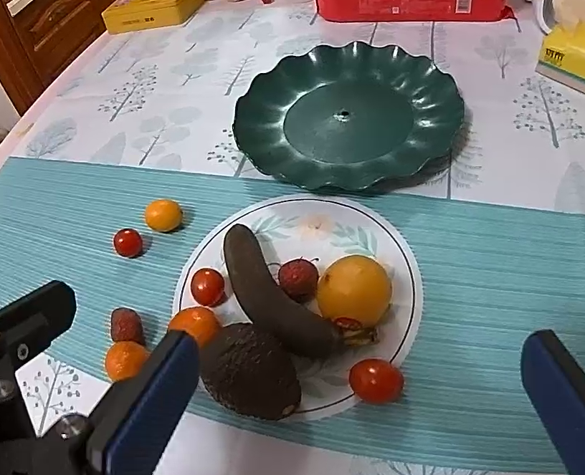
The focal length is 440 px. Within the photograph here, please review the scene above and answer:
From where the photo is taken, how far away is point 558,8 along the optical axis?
41.2 centimetres

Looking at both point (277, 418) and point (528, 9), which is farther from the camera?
point (528, 9)

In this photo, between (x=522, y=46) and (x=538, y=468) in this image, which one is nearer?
(x=538, y=468)

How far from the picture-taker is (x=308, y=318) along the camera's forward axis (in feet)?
0.99

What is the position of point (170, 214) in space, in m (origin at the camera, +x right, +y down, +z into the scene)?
(-0.113, -0.020, 0.395)

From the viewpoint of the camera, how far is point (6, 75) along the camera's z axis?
1.18m

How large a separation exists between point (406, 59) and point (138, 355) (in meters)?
0.42

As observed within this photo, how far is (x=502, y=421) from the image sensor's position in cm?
25.7

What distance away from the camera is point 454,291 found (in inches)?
12.71

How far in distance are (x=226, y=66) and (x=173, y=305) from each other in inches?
14.11

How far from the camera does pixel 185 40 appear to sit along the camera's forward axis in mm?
646

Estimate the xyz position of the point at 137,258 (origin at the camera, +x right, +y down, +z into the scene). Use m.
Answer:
(-0.149, 0.022, 0.400)

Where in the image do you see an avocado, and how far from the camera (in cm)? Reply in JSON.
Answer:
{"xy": [249, 370], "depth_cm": 26.2}

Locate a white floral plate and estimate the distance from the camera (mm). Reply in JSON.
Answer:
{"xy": [402, 264], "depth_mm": 346}

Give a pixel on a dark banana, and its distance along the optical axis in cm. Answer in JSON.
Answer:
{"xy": [272, 299], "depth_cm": 31.4}

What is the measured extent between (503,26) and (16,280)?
719mm

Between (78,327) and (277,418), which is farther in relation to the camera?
(78,327)

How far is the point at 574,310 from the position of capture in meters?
0.29

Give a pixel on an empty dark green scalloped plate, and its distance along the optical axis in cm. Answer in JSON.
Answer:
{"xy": [348, 117], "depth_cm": 45.1}

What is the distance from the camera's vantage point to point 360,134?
0.43 meters

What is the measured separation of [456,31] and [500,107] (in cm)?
18.0

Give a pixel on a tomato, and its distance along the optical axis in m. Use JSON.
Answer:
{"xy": [376, 380], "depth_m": 0.270}
